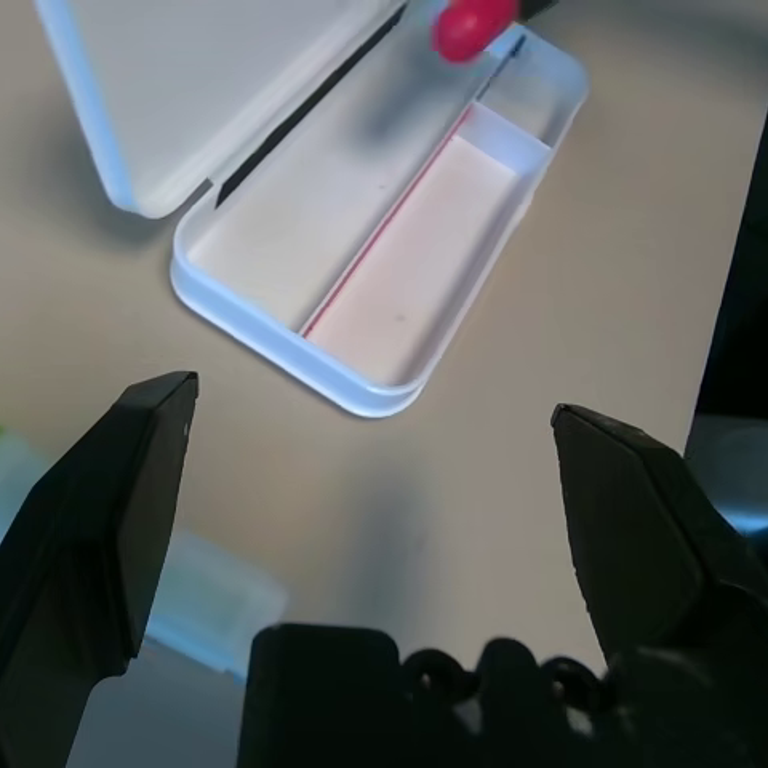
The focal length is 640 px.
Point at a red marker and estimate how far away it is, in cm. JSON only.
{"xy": [469, 24], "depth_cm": 19.5}
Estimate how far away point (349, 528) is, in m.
0.173
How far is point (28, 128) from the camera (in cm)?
20.6
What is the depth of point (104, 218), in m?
0.198
